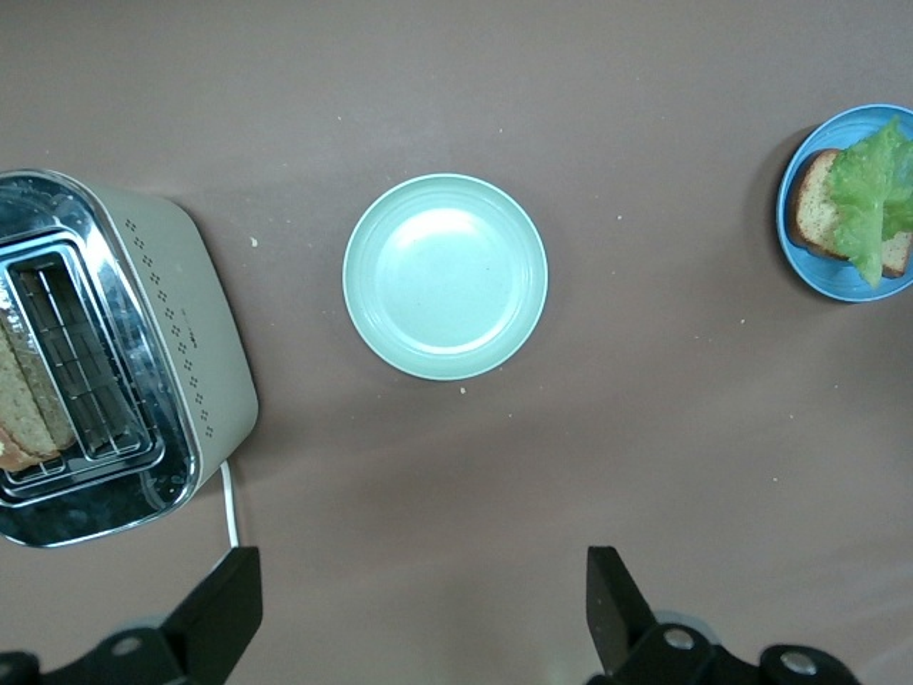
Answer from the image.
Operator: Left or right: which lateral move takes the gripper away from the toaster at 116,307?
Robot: right
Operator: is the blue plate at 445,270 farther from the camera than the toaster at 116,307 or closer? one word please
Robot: farther
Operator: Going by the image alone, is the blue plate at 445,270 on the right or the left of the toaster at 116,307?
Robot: right
